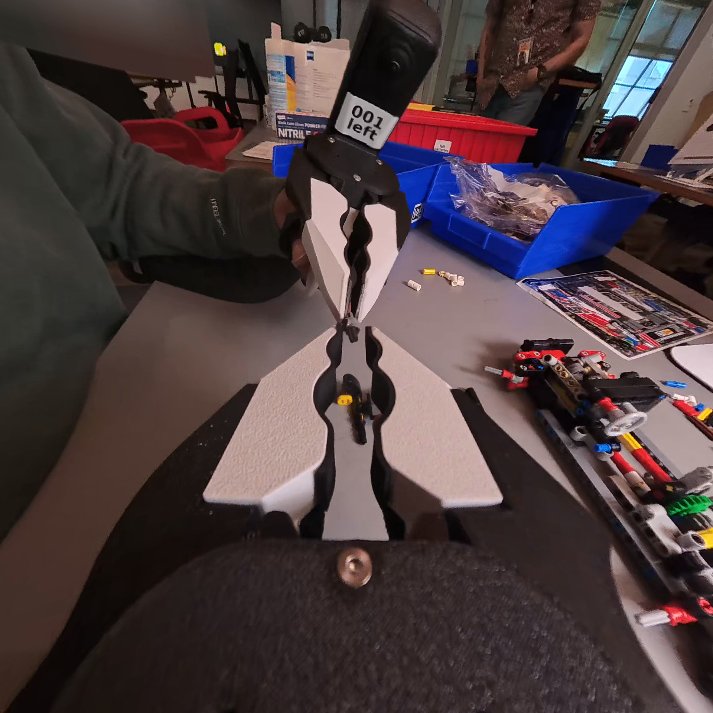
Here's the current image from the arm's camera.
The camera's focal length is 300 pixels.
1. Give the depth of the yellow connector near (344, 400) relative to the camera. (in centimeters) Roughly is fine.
23 centimeters
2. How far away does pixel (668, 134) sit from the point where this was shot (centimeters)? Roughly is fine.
355 centimeters
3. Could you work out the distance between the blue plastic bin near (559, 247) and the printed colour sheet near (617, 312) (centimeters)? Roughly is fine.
12 centimeters
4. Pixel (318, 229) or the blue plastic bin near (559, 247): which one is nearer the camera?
pixel (318, 229)
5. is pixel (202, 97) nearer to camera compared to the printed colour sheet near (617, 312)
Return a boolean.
false
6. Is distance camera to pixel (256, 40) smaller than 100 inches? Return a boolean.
false
